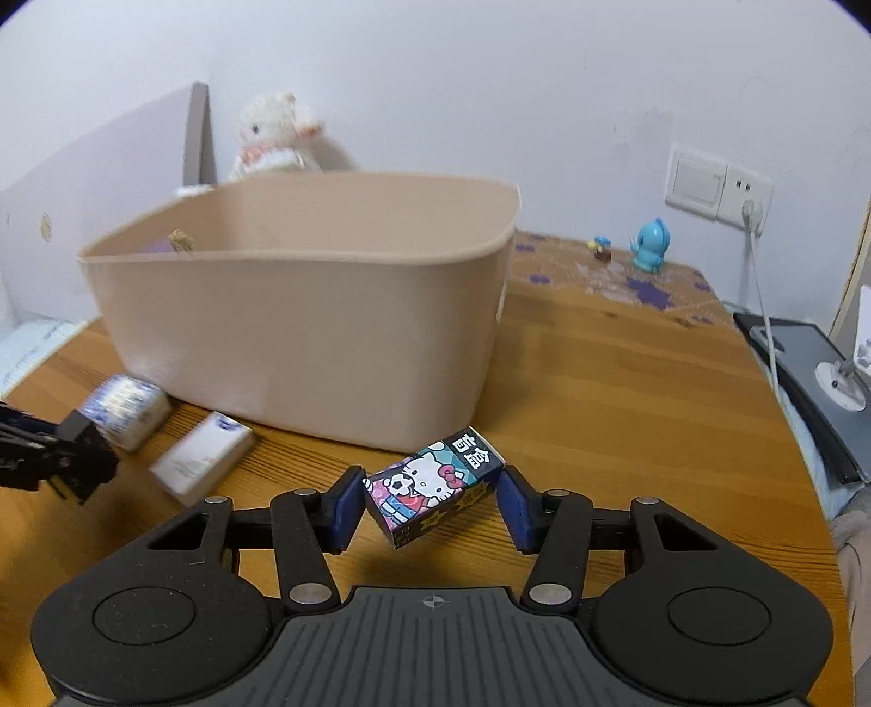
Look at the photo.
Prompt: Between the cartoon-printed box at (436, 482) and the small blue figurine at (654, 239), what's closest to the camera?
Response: Going with the cartoon-printed box.

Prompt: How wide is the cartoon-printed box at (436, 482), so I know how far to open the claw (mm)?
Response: Best guess: 25 millimeters.

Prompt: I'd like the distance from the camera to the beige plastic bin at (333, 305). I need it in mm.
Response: Roughly 152 millimeters.

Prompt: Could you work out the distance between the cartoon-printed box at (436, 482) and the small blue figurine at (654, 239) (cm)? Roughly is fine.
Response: About 47 centimeters.

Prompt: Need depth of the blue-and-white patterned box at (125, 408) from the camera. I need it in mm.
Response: I'd say 212 millimeters.

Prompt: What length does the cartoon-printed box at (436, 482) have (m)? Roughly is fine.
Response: Somewhere around 0.05 meters.

